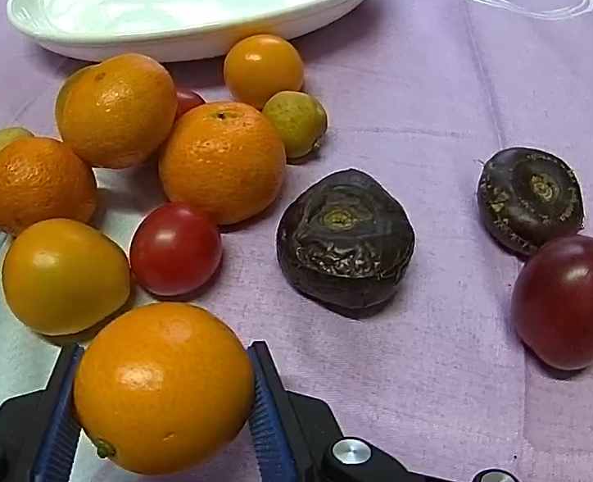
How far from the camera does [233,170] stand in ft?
0.544

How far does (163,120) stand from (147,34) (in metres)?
0.076

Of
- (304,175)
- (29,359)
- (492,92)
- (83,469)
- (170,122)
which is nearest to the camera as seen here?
(83,469)

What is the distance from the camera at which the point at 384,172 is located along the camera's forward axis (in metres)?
0.204

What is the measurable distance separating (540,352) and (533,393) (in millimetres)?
13

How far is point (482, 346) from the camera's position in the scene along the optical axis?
0.153 meters

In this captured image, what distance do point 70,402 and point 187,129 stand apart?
10.5 centimetres

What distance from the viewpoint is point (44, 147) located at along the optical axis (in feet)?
0.529

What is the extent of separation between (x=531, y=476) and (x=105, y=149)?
170 mm

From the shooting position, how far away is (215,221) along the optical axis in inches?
6.91

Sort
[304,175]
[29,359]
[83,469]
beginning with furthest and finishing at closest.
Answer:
[304,175] > [29,359] > [83,469]

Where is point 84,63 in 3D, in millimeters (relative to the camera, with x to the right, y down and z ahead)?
(-121, -106, 266)

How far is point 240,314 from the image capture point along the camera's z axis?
161 mm

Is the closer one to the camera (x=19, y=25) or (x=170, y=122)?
(x=170, y=122)

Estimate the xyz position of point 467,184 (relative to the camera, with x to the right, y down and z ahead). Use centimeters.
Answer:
(7.1, -2.2, 19.8)

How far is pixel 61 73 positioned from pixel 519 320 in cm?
26.7

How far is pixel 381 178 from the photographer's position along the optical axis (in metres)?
0.201

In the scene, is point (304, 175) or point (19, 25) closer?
point (304, 175)

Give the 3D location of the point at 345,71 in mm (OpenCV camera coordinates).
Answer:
(28, -86, 251)

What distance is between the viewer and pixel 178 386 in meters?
0.093

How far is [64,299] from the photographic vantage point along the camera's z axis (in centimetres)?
13.7

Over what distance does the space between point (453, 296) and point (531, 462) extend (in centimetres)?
6.2

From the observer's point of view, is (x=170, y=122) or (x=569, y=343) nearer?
(x=569, y=343)
